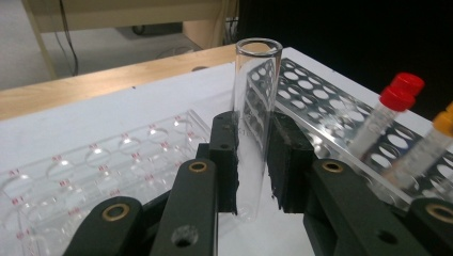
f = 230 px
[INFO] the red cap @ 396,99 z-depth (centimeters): 17.2
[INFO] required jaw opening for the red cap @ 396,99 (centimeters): 2.2
